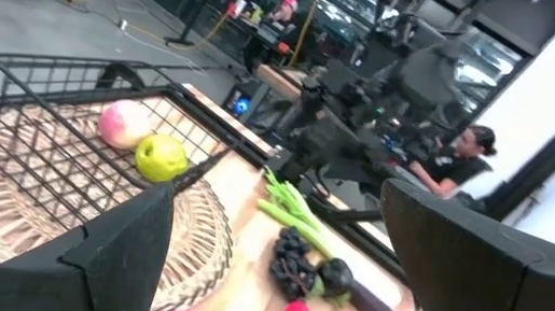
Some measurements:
Which one is deeper in the image, the basket at pixel column 30, row 169 or the round yellow-green fruit at pixel column 160, row 153? -> round yellow-green fruit
Tell me if the apple at pixel column 124, row 119 would slide into a 5.3 cm opening without touching the sides. True or false? -> false
What's the distance to the apple at pixel column 124, row 119 from the camera position (cm)? -> 51.4
